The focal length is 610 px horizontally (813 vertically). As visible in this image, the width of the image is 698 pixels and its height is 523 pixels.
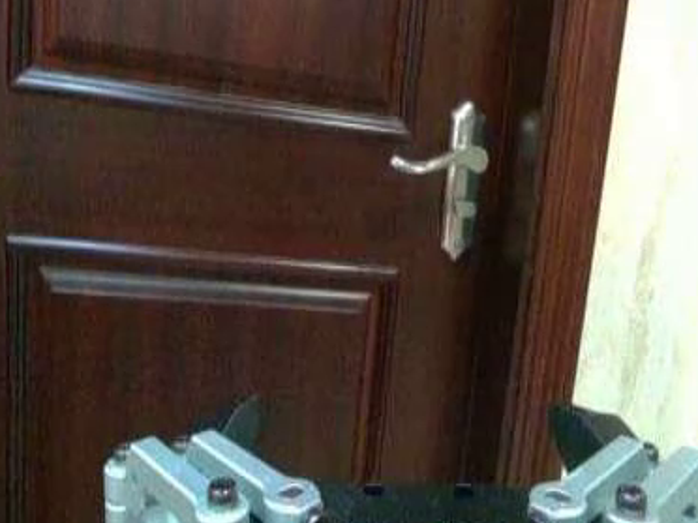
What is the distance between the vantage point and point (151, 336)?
691 millimetres

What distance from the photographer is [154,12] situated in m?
0.635

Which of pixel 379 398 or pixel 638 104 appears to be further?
pixel 379 398

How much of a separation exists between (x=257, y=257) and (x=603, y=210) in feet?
1.260

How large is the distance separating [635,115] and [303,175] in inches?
14.42

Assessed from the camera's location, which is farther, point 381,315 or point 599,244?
point 381,315

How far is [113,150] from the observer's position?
2.135 ft

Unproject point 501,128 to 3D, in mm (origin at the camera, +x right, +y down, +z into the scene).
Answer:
(179, -117, 701)

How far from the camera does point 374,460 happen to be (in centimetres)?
76.7

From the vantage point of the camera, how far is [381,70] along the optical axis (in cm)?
68.4

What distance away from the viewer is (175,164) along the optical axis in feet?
2.179

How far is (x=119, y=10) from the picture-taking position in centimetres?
62.9

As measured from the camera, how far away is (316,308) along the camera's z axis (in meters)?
0.718

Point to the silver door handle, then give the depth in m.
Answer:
(455, 173), 0.706 m

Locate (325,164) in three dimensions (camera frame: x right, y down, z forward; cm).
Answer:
(-2.4, -8.3, 69.2)

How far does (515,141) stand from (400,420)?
0.288m

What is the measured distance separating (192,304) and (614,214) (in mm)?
472

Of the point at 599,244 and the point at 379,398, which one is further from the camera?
the point at 379,398
